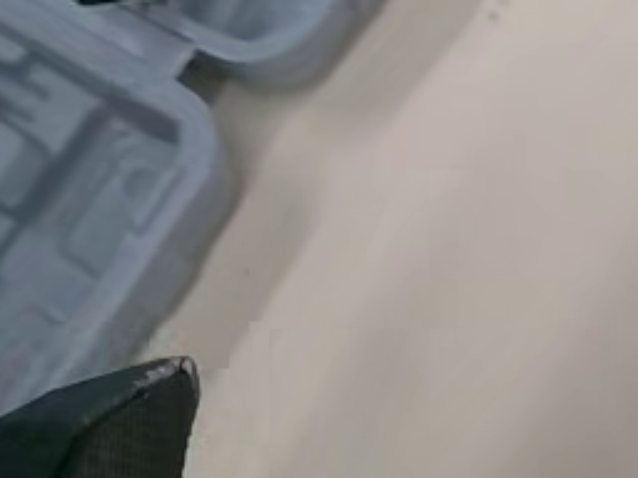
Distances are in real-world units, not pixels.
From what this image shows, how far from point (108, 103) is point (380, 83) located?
57 mm

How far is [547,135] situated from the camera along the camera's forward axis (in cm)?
20.0

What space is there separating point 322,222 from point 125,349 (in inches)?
1.85

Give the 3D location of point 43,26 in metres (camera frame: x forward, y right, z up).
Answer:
(0.218, -0.057, 0.045)

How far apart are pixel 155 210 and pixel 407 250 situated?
50 mm

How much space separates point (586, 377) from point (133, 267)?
0.088 meters

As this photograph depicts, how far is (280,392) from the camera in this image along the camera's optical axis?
0.644ft

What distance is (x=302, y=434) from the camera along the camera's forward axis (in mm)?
192

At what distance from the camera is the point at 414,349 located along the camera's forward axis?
0.631ft

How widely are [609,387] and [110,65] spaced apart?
12.0 cm

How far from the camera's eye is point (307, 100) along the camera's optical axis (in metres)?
0.216

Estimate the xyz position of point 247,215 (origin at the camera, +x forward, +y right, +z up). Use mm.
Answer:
(211, -14, 5)

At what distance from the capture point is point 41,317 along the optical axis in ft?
0.672

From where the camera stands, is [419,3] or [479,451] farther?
[419,3]

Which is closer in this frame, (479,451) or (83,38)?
(479,451)

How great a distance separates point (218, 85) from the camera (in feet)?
0.723

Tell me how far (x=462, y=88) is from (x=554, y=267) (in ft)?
0.146

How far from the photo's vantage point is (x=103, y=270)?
8.09 inches

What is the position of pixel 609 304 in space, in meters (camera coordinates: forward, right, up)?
(0.185, 0.057, -0.013)

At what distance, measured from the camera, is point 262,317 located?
0.203 meters
